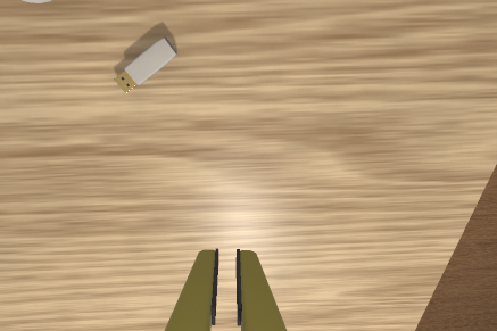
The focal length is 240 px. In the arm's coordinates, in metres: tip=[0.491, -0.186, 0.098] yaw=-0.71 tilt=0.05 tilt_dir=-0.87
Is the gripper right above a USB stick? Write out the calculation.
USB stick: at (146, 64)
Going straight down, the gripper lands at: (222, 130)
Offset right in the image: about -0.051 m
Offset up in the image: about 0.052 m
Image right, in the arm's axes = (cos(yaw), sin(yaw)) = (cos(-0.71), sin(-0.71)) = (0.758, -0.652)
Image up, in the arm's axes = (-sin(yaw), cos(yaw)) = (0.652, 0.758)
Move = offset right * image right + offset up * image up = -0.051 * (0.758, -0.652) + 0.052 * (0.652, 0.758) = (-0.005, 0.073) m
New position = tip + move = (0.491, -0.186) + (-0.005, 0.073) = (0.486, -0.113) m
Distance to move = sqrt((-0.005)^2 + 0.073^2) = 0.073 m
Lined up (within 0.02 m)? 0.073 >= 0.02, so no
